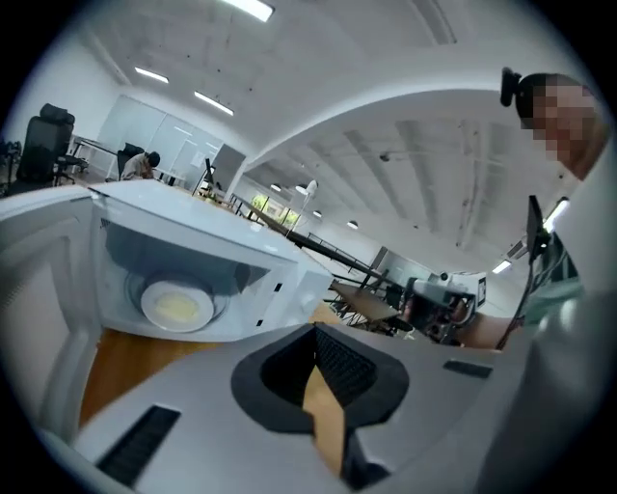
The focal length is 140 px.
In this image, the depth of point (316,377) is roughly 1.0 feet.
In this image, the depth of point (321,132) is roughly 4.5 feet.
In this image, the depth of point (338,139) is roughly 10.5 feet.
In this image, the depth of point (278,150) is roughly 7.7 feet.
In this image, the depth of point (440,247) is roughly 14.8 feet.
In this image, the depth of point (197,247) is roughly 0.5 feet.
